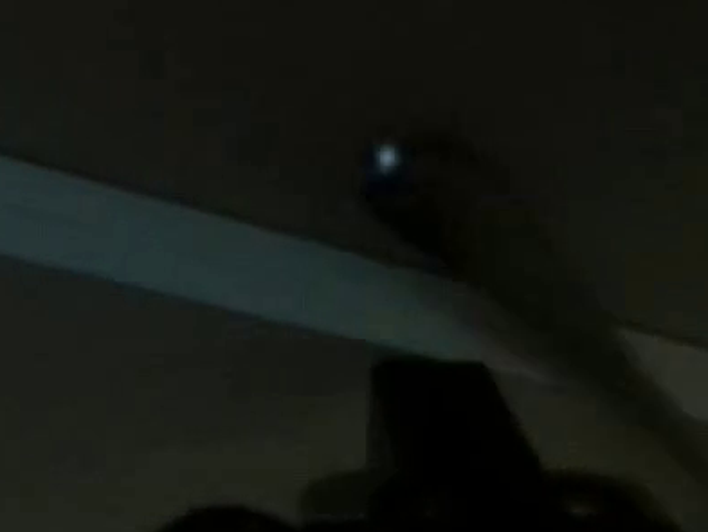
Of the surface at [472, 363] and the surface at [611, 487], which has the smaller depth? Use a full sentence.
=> Weighing the surface at [472, 363] against the surface at [611, 487] for camera distance, the nearer is the surface at [611, 487].
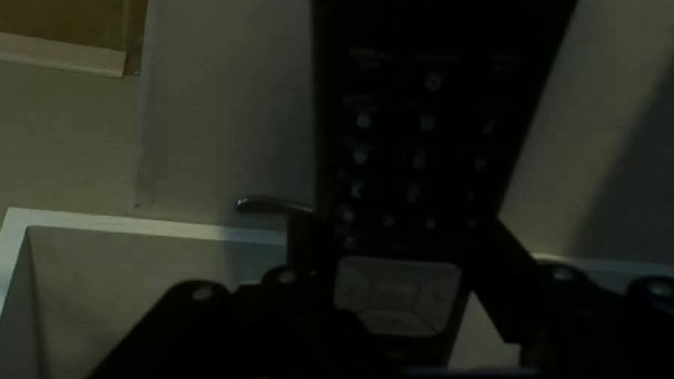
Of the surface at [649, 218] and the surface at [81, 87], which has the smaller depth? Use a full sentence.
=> Weighing the surface at [649, 218] against the surface at [81, 87] for camera distance, the nearer is the surface at [649, 218].
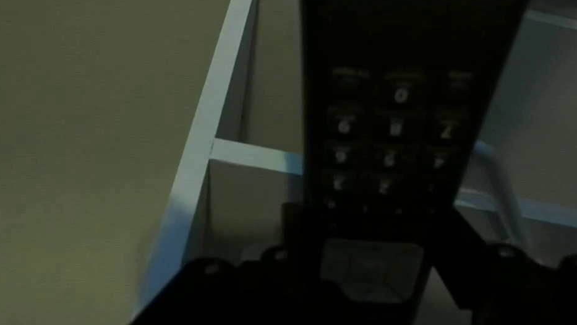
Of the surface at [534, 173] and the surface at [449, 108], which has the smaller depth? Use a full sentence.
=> Weighing the surface at [534, 173] against the surface at [449, 108] for camera distance, the nearer is the surface at [449, 108].
